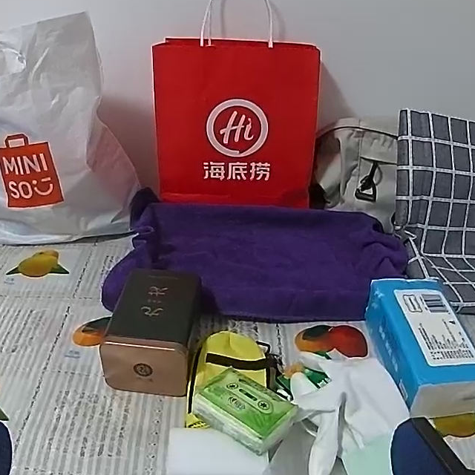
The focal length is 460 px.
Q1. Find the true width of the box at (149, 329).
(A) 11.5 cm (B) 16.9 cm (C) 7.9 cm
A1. C

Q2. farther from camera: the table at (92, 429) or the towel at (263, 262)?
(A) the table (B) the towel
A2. B

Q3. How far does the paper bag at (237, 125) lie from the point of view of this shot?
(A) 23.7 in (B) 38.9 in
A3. A

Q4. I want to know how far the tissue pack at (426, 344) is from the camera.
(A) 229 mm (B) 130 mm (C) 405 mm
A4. C

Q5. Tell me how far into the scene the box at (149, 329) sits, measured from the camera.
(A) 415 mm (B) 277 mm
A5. A

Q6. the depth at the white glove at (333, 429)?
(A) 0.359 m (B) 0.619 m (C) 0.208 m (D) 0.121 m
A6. A

